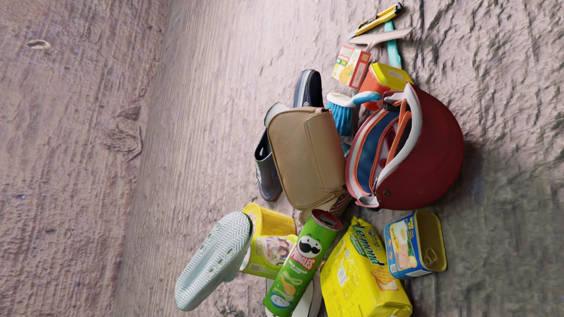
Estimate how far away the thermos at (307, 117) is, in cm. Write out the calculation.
Edges: (269, 144), (349, 144)
Physical size across the view ≈ 17.7 cm
Apparent size = 349 − 269 = 80 px
Focal length ≈ 450 px
Depth = focal length × physical size / apparent size = 450 × 17.7 / 80 = 99.6 cm
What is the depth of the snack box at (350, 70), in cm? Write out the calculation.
Edges: (358, 48), (346, 85)
Physical size across the view ≈ 8.5 cm
Apparent size = √((358 − 346)² + (85 − 48)²) = 39 px
Depth = focal length × physical size / apparent size = 450 × 8.5 / 39 = 98.1 cm
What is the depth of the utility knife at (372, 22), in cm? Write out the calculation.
Edges: (347, 37), (403, 6)
Physical size across the view ≈ 14.7 cm
Apparent size = √((403 − 347)² + (37 − 6)²) = 64 px
Depth = focal length × physical size / apparent size = 450 × 14.7 / 64 = 103.4 cm
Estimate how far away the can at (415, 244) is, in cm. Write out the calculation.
Edges: (416, 210), (427, 274)
Physical size across the view ≈ 10.9 cm
Apparent size = √((427 − 416)² + (274 − 210)²) = 65 px
Depth = focal length × physical size / apparent size = 450 × 10.9 / 65 = 75.5 cm
